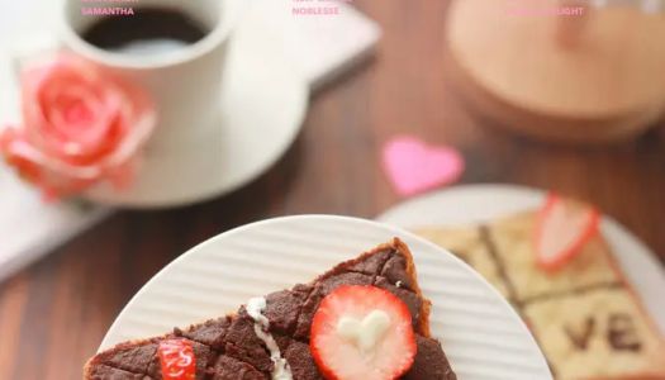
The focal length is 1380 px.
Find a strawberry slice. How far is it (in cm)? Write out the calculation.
Location: (563, 231)
Opposite edges: (542, 267), (579, 203)
Size in pixels = sqrt((579 - 542)**2 + (267 - 203)**2) = 74 px
Real size ~ 3.3 cm
Distance = focal length * real size / size in pixels = 1380 * 3.3 / 74 = 61.5 cm
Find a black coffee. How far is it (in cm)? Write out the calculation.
Location: (145, 32)
Opposite edges: (81, 34), (205, 28)
Size in pixels = sqrt((205 - 81)**2 + (34 - 28)**2) = 124 px
Real size ~ 5.3 cm
Distance = focal length * real size / size in pixels = 1380 * 5.3 / 124 = 59.0 cm
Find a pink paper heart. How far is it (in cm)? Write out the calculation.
Location: (419, 165)
Opposite edges: (383, 161), (462, 169)
Size in pixels = sqrt((462 - 383)**2 + (169 - 161)**2) = 79 px
Real size ~ 3.7 cm
Distance = focal length * real size / size in pixels = 1380 * 3.7 / 79 = 64.6 cm
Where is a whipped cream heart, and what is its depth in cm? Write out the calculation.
Location: (364, 329)
Opposite edges: (338, 333), (389, 324)
Size in pixels = sqrt((389 - 338)**2 + (333 - 324)**2) = 52 px
Real size ~ 1.7 cm
Distance = focal length * real size / size in pixels = 1380 * 1.7 / 52 = 45.1 cm
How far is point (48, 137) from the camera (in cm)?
56.3
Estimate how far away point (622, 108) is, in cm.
62.9
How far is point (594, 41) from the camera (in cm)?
65.3
